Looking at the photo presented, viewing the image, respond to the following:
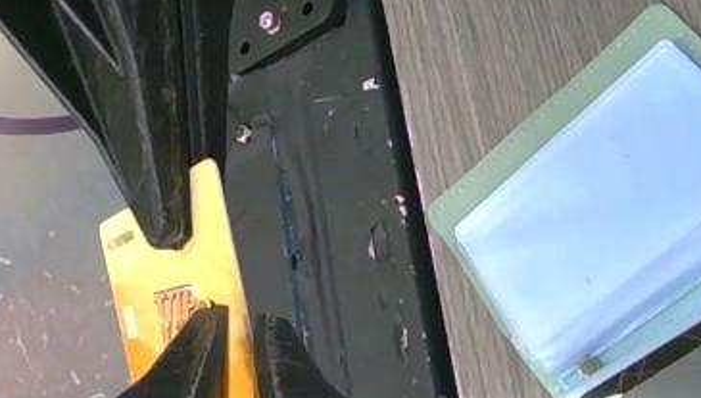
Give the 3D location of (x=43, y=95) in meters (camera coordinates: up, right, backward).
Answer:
(0.068, -0.201, -0.525)

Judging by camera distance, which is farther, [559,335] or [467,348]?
[467,348]

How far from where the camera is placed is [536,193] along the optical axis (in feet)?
0.941

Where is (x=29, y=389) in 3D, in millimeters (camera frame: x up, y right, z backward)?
(-115, -194, -478)

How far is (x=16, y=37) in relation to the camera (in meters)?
0.177

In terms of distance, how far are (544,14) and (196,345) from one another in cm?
22.4

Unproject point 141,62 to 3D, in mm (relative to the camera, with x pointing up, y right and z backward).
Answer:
(25, -39, -151)

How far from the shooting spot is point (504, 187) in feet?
0.965

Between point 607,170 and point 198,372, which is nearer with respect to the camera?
point 198,372

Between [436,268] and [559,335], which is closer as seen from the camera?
[559,335]

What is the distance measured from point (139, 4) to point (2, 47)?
1.582 feet

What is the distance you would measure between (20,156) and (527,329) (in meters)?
0.384

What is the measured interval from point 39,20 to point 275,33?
0.209 meters

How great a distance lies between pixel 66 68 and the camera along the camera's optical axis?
0.178 metres

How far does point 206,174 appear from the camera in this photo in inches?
6.34

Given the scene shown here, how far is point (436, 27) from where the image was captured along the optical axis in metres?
0.335

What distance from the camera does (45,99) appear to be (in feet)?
1.710

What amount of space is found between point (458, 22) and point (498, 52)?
0.95 inches

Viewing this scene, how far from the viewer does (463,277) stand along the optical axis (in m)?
0.308

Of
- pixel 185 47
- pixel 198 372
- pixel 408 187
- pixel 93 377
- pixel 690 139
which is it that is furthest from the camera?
pixel 93 377

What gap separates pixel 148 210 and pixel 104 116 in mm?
24

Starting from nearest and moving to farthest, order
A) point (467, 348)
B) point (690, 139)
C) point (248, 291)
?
point (690, 139), point (467, 348), point (248, 291)

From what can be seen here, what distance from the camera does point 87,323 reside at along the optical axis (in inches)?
17.77
